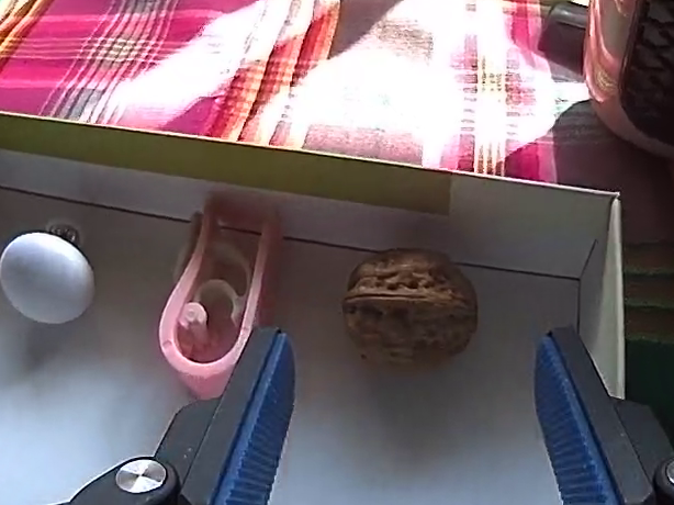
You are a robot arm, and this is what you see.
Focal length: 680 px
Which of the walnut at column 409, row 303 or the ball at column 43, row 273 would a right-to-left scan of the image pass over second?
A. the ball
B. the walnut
A.
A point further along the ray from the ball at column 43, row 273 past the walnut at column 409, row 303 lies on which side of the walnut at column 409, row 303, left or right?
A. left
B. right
B.
